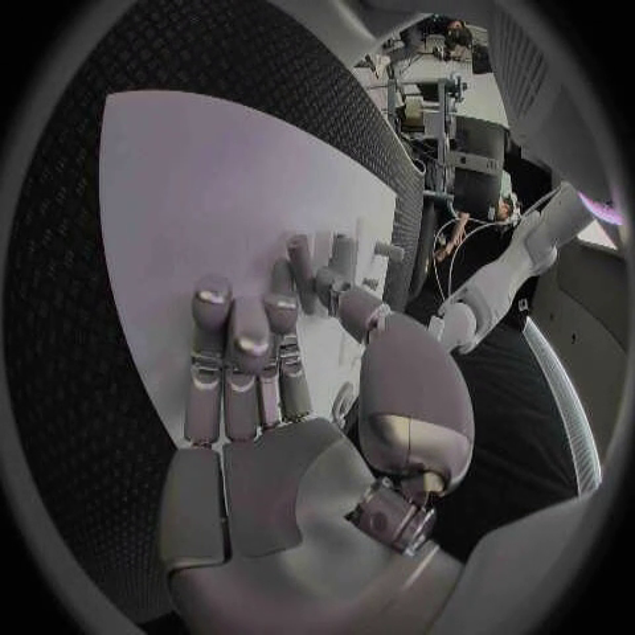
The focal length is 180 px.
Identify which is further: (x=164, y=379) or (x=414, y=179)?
(x=414, y=179)

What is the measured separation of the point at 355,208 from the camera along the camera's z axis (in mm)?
193

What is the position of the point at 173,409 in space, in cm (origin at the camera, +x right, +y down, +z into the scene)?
(-9.2, 5.0, 9.0)

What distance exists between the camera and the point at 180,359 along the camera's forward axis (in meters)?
0.09

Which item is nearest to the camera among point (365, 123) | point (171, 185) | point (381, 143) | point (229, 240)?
point (171, 185)

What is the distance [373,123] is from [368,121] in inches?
0.71

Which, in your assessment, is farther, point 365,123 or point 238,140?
point 365,123

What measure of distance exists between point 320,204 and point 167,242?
125 millimetres

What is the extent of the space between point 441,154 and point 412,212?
774mm

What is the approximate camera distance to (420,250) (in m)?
1.19

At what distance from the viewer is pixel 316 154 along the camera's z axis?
0.13 metres

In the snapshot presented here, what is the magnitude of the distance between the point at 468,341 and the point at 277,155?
437mm

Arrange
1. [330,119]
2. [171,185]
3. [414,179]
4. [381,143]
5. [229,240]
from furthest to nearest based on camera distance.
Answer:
1. [414,179]
2. [381,143]
3. [330,119]
4. [229,240]
5. [171,185]

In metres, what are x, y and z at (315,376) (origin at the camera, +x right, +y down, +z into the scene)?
(0.003, 0.062, 0.223)

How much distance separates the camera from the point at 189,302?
0.09 m

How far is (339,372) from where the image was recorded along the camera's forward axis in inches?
11.06

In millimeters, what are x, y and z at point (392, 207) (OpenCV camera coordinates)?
(148, -164, 290)

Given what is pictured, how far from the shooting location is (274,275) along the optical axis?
12.9 centimetres

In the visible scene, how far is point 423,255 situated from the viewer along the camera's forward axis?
46.75 inches

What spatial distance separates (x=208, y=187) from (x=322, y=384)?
0.23 metres

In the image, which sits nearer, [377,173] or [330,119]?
[330,119]

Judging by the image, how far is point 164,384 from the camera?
0.08 meters

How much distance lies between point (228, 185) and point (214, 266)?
0.130 feet
